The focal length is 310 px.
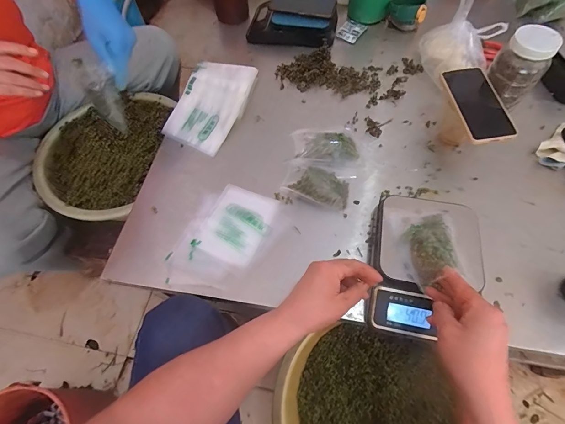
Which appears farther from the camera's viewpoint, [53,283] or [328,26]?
[53,283]

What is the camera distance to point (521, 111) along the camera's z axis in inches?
25.24

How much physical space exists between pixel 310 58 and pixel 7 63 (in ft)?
1.985

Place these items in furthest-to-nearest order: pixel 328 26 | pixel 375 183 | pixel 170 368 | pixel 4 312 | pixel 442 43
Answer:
1. pixel 4 312
2. pixel 328 26
3. pixel 442 43
4. pixel 375 183
5. pixel 170 368

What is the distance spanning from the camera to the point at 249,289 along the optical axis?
1.637ft

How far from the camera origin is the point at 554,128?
2.061ft

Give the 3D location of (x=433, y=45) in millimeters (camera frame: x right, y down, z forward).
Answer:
(322, -356, 656)

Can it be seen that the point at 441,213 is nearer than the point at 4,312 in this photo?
Yes

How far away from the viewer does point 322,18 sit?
77.9cm

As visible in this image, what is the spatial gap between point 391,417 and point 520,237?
1.326 ft

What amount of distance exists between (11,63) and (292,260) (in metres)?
0.629

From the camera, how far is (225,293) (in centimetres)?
49.7

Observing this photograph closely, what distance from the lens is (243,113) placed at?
2.198ft

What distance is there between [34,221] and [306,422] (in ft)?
2.209

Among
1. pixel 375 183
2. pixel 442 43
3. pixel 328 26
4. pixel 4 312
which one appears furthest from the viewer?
pixel 4 312

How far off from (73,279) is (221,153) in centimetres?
77.8

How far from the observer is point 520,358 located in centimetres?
62.3

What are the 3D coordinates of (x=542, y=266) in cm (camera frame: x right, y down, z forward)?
(41.9, 8.7, 49.7)

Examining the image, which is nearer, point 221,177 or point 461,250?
point 461,250

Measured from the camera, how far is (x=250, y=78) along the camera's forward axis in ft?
2.279

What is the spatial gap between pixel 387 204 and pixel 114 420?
17.60 inches

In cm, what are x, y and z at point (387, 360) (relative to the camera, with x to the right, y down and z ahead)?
(21.0, 29.5, 61.3)

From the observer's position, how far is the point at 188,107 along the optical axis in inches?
26.77
